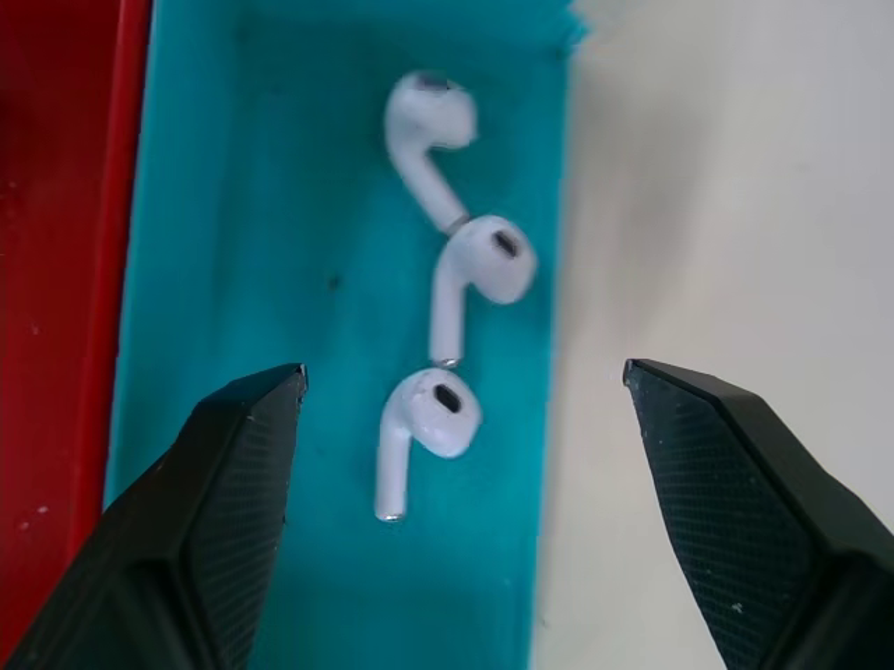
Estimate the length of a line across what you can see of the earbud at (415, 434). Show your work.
True size ≈ 2.9 cm
Opposite edges: (377, 474), (463, 384)
Size in pixels = √((463 − 377)² + (474 − 384)²) = 124 px
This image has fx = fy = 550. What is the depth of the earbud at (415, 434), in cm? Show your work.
Depth = focal length × true size / size in pixels = 550 × 2.9 / 124 = 12.9 cm
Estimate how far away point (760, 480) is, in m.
0.065
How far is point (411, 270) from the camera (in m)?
0.135
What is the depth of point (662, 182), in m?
0.146
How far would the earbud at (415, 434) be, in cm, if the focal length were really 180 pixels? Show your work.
Depth = focal length × true size / size in pixels = 180 × 2.9 / 124 = 4.2 cm
